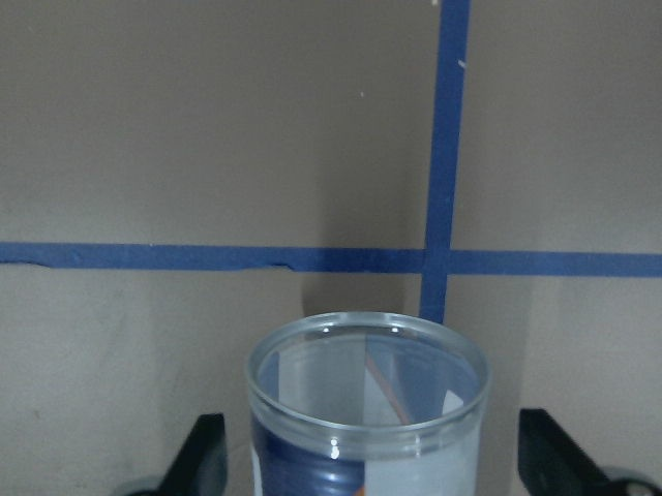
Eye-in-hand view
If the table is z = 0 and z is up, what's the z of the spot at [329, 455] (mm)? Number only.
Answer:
74
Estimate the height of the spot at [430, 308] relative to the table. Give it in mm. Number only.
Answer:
0
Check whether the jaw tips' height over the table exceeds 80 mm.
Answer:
No.
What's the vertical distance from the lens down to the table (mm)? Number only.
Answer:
177
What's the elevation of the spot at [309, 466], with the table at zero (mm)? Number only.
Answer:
72
